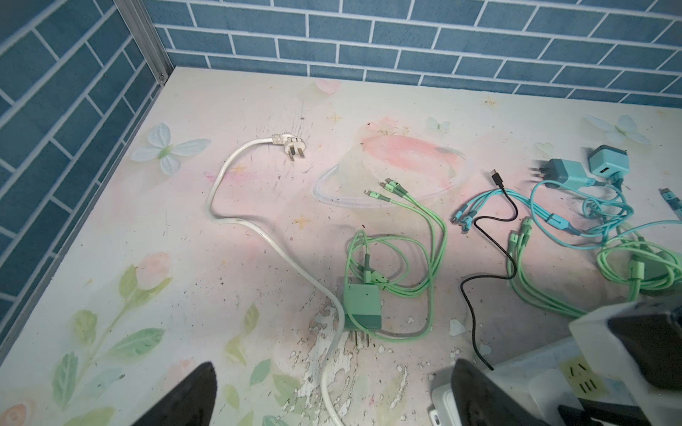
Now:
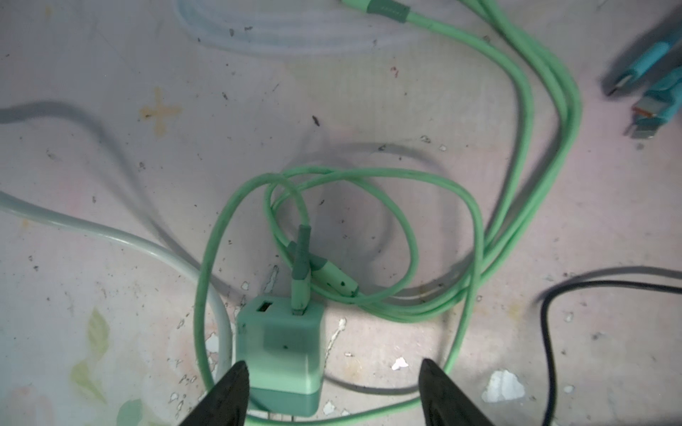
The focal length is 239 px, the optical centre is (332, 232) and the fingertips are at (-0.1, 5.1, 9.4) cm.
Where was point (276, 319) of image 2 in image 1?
[361, 284]
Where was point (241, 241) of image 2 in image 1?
[334, 268]
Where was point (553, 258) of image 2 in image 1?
[455, 271]
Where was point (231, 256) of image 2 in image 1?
[329, 275]
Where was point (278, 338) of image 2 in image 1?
[363, 291]
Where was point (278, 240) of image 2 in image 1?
[351, 266]
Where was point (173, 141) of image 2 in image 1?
[306, 230]
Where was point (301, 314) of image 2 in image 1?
[370, 284]
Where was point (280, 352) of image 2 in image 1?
[365, 297]
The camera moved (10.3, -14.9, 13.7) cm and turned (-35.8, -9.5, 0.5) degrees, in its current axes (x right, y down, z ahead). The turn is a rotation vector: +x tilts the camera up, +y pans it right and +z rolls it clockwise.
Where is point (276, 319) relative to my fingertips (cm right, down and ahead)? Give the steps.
In image 1: (361, 284)
Lens distortion: small
With the camera's turn undone = (361, 284) rotated by (35.8, 9.5, -0.5) degrees = (407, 126)
Disparity in y = 126 - 319 = -193 px
Pixels from centre = 126 - 232 = -106 px
Depth = (focal length · move down - pixels from centre · move ahead) / disparity = (239 · (-14.9) - (-106) · 13.7) / (-193) = (-3561.1 - (-1452.2)) / (-193) = -2108.9 / (-193) = 10.9 cm
Right of the camera ≈ -2.5 cm
Down from the camera ≈ 3.7 cm
Offset = (right, down, depth) - fingertips = (-2.5, 3.7, 10.9) - (-0.1, 5.1, 9.4) = (-2.4, -1.4, 1.5) cm
Between the fingers? no
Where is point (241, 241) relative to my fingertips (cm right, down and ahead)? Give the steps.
In image 1: (334, 268)
Lens distortion: small
With the camera's turn undone = (334, 268) rotated by (35.8, 9.5, -0.5) degrees = (378, 108)
Disparity in x = 378 - 241 = 137 px
Pixels from centre = 378 - 332 = 46 px
Depth = (focal length · move right - pixels from centre · move ahead) / disparity = (239 · 10.3 - 46 · 13.7) / 137 = (2461.7 - 630.2) / 137 = 1831.5 / 137 = 13.4 cm
Right of the camera = (x - centre x) · depth / focal length = (241 - 332) · 13.4 / 239 = -5.1 cm
Down from the camera = (y - centre y) · depth / focal length = (241 - 232) · 13.4 / 239 = 0.5 cm
Offset = (right, down, depth) - fingertips = (-5.1, 0.5, 13.4) - (-0.1, 5.1, 9.4) = (-5.0, -4.6, 4.0) cm
Between the fingers? no
